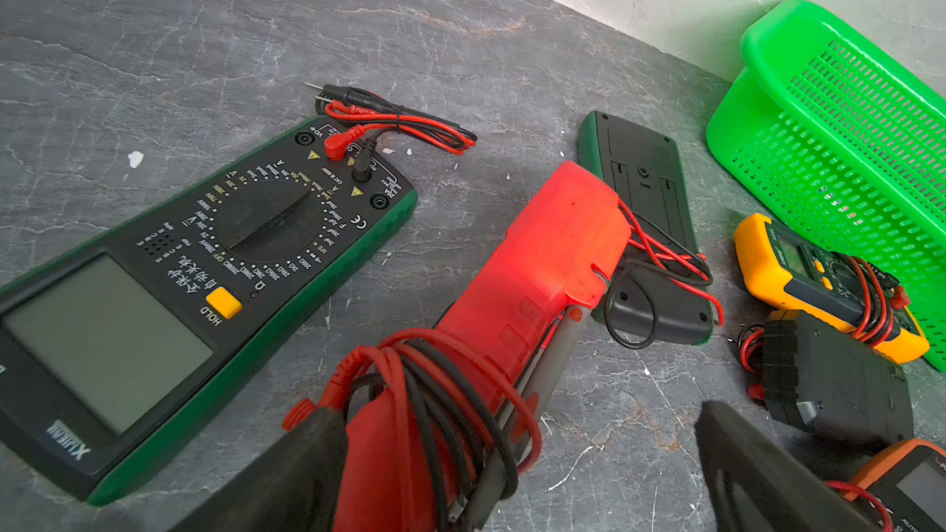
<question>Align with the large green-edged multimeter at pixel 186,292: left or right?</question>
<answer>left</answer>
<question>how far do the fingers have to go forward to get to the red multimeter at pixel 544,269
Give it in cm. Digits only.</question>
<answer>7.1</answer>
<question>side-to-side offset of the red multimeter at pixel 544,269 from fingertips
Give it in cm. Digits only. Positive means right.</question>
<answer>1.0</answer>
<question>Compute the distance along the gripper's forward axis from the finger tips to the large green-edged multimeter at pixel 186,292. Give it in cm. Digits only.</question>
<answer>6.7</answer>
